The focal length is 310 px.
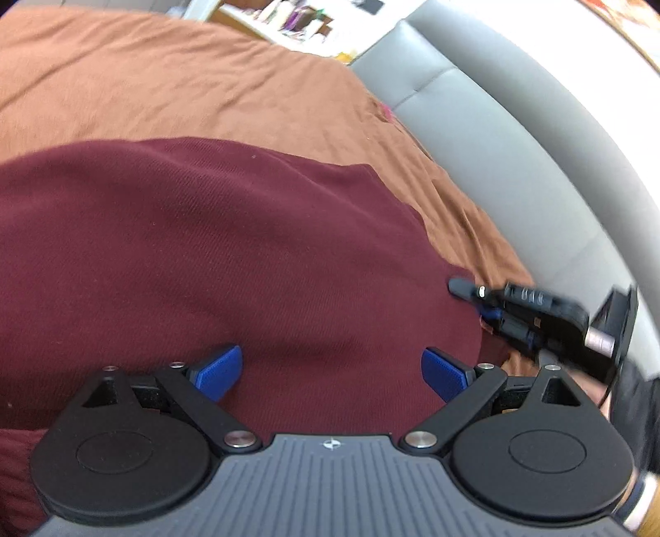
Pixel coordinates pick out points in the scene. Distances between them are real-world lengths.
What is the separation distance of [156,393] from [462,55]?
3.456ft

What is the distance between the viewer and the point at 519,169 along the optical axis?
2.147ft

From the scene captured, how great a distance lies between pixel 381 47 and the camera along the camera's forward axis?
2.632 feet

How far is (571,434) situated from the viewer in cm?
5.2

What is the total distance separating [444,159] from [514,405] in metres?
0.766

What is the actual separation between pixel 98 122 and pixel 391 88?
82.9cm

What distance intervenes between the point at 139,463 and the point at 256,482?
0.028 meters

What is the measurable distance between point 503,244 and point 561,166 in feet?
1.465

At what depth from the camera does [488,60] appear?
67.4 cm

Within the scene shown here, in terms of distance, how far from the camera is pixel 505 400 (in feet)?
0.271

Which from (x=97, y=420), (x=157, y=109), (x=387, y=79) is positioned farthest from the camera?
(x=387, y=79)

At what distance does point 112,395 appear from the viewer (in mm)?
76

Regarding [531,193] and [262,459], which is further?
[531,193]

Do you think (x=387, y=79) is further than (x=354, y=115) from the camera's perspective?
Yes

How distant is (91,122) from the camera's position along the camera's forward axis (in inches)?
6.60

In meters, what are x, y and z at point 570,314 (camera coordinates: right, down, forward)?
(0.164, 0.027, 0.164)

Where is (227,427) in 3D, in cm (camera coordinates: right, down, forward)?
(-2.6, 3.8, 6.7)

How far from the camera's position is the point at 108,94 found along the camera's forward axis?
0.194 meters

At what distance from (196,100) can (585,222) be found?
87.0 cm

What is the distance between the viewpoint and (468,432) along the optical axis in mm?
62

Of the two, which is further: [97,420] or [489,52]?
[489,52]

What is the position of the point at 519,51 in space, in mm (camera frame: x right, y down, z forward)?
(580, -693, 631)

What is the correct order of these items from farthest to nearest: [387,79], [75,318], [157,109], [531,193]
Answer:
[387,79]
[531,193]
[157,109]
[75,318]
